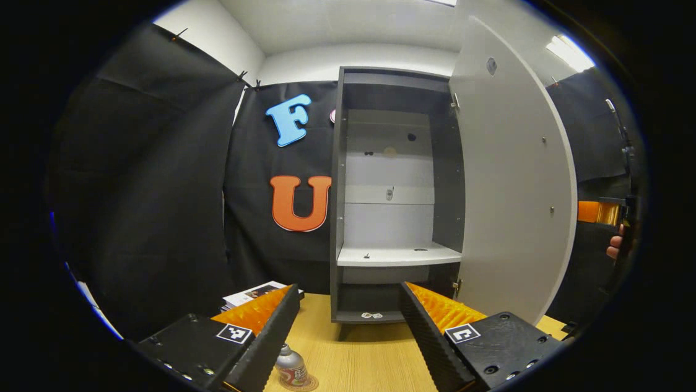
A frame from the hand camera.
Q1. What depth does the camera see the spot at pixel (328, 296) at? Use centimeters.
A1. Approximately 78.7 cm.

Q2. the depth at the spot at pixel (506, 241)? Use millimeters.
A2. Approximately 281 mm.

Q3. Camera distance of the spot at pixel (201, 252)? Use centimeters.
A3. Approximately 68.6 cm.

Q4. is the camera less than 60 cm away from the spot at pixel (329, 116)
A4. No.

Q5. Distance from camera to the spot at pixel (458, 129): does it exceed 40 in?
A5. No.

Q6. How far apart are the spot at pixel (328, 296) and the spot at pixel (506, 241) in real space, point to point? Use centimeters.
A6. Approximately 76.4 cm.

